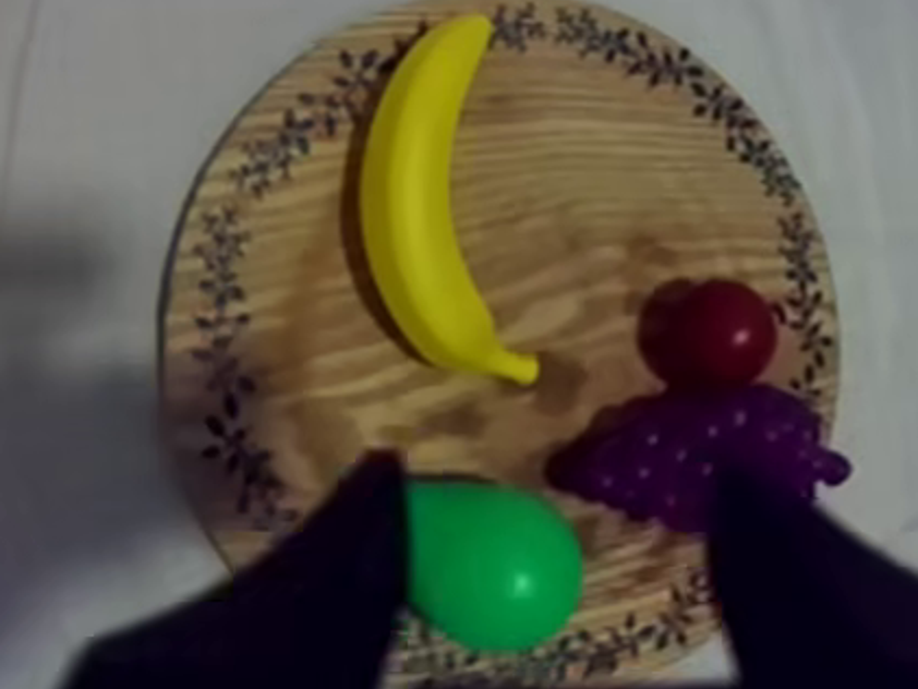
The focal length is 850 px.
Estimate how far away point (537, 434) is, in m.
0.37
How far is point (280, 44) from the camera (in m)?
0.34
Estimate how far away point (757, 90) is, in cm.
44.1
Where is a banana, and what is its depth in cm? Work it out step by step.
Position in the image: (417, 267)
Opposite edges: (415, 44), (459, 368)
Size in the image = √((459 - 415)² + (368 - 44)²) = 327 px
Real size ≈ 13.2 cm
Depth = focal length × real size / size in the image = 850 × 13.2 / 327 = 34.3 cm
